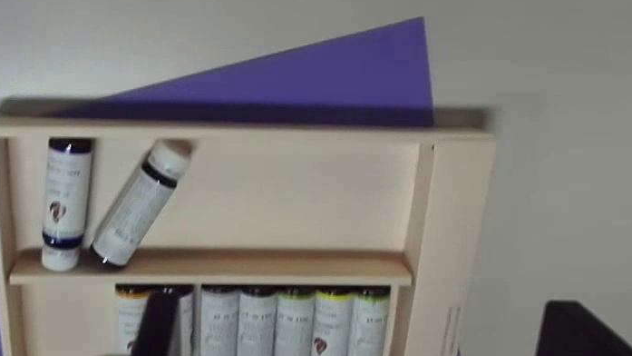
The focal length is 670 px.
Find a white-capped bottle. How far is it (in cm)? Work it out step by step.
Pixel: (128, 222)
Edges: (101, 262), (179, 142)
Apparent span = sqrt((179 - 101)**2 + (262 - 142)**2) = 143 px
Real span ~ 8.5 cm
Depth = focal length * real span / apparent span = 670 * 8.5 / 143 = 39.8 cm
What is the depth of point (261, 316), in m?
0.416
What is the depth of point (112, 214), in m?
0.390
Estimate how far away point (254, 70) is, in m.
0.377
